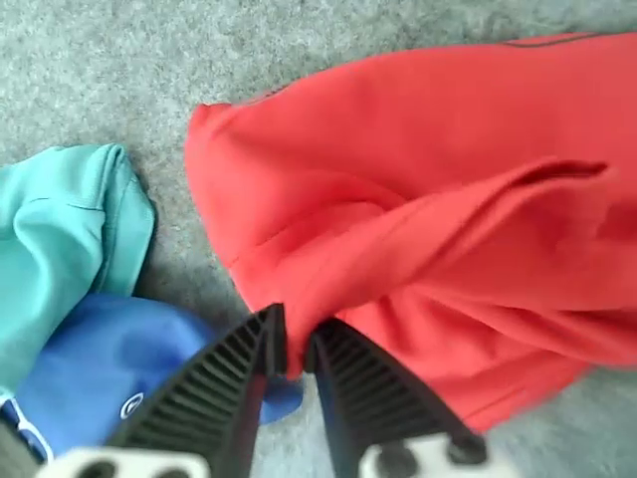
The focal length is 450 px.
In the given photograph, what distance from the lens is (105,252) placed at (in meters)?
0.224

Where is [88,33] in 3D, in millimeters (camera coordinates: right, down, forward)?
(-121, -109, 239)

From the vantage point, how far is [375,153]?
180mm

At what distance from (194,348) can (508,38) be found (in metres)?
0.186

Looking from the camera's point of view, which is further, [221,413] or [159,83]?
[159,83]

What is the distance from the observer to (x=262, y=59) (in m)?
0.215

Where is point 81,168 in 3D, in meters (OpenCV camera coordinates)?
(-0.110, -0.033, 0.210)

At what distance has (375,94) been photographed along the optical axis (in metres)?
0.177

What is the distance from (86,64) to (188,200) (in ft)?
0.307

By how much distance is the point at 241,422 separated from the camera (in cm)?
8.9

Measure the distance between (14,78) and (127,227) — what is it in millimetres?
118

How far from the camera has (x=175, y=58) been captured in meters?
0.227

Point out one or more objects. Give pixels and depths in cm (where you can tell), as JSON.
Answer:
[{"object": "teal shirt", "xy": [70, 229], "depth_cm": 20.9}, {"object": "grey carpeted table", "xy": [150, 60], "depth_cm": 23.0}, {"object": "crumpled red cotton shirt", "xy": [448, 220]}, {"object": "bunched blue shirt", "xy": [110, 369], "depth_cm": 19.6}]

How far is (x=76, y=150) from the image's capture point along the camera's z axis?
0.709ft

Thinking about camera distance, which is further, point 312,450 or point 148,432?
point 312,450

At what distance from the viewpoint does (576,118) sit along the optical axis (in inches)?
6.47

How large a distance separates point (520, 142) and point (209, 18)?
0.513ft

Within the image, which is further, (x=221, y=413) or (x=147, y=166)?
(x=147, y=166)
